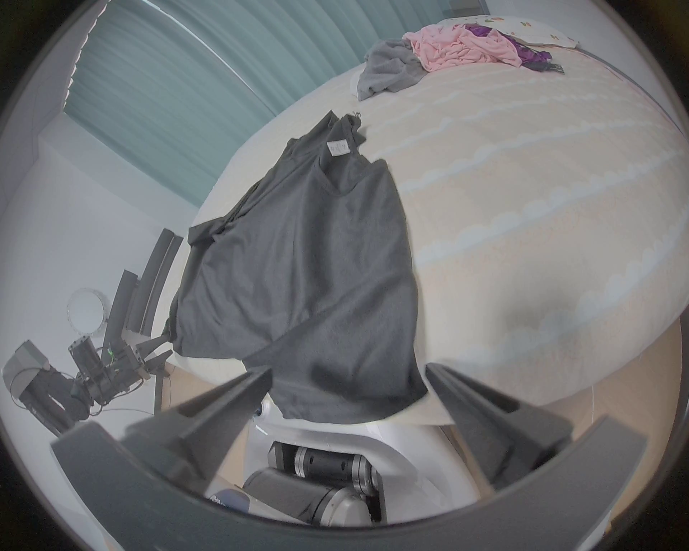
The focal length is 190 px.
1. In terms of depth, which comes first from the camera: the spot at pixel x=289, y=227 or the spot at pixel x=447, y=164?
the spot at pixel x=447, y=164
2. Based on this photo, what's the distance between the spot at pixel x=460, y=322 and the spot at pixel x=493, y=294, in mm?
28 millimetres
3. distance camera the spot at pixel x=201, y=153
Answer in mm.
1353 millimetres
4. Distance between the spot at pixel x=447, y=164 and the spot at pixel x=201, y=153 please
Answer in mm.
2236 millimetres
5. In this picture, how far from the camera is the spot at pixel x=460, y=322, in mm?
101 millimetres
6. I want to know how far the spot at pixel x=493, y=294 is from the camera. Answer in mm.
95 millimetres
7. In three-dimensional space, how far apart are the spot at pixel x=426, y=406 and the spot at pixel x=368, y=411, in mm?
38 millimetres
